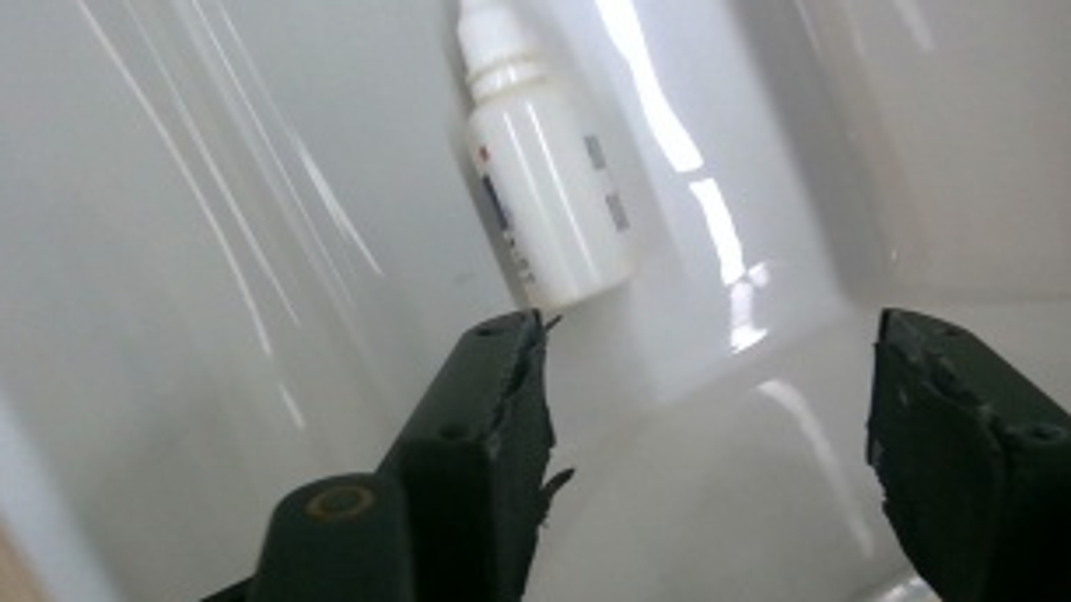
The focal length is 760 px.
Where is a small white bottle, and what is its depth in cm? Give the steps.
Position in the image: (540, 187)
Endpoints: (470, 157), (593, 118)
Apparent size = √((593 - 470)² + (157 - 118)²) = 129 px
True size ≈ 3.2 cm
Distance from the camera = focal length · true size / apparent size = 760 · 3.2 / 129 = 18.9 cm
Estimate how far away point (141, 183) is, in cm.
18.7
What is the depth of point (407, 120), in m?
0.202
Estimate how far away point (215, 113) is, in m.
0.194
